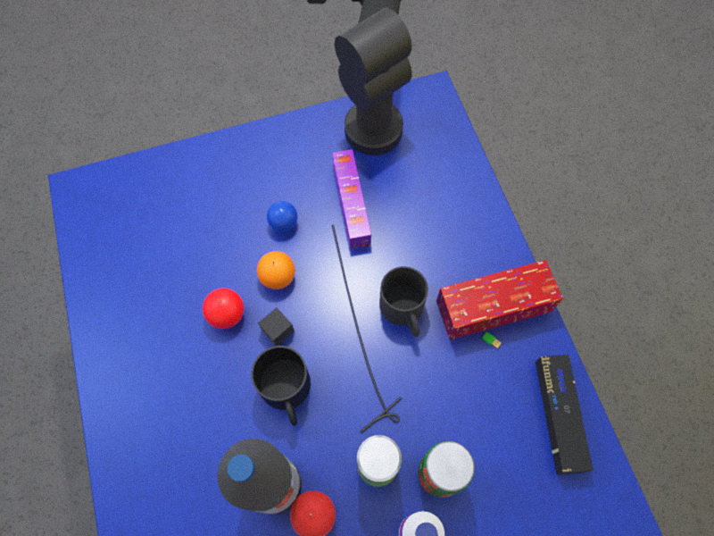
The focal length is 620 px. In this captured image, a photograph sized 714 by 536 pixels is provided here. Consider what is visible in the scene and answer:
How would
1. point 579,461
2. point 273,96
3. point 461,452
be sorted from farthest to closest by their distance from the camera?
1. point 273,96
2. point 579,461
3. point 461,452

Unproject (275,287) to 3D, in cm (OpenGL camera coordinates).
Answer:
(-14.6, -3.4, -111.2)

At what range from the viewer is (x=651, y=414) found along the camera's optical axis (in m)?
1.826

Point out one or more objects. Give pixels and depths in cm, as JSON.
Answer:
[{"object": "box", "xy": [563, 415], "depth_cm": 101.8}]

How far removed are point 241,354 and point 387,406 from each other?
0.898 feet

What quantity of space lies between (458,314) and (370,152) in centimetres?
39.1

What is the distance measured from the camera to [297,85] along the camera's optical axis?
230.4 centimetres

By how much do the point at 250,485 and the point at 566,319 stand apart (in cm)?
142.8

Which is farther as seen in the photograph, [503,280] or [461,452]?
[503,280]

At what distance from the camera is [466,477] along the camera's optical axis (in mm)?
891

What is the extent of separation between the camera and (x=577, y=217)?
81.88 inches

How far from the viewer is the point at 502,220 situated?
1.201 m

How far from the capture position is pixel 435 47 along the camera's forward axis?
2366mm

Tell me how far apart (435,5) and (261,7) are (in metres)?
0.683

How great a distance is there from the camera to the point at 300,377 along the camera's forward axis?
3.547 feet

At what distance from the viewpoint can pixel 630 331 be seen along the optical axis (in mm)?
1924

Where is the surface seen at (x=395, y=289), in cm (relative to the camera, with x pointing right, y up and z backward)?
(7.1, -4.0, -114.3)

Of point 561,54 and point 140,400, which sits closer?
point 140,400
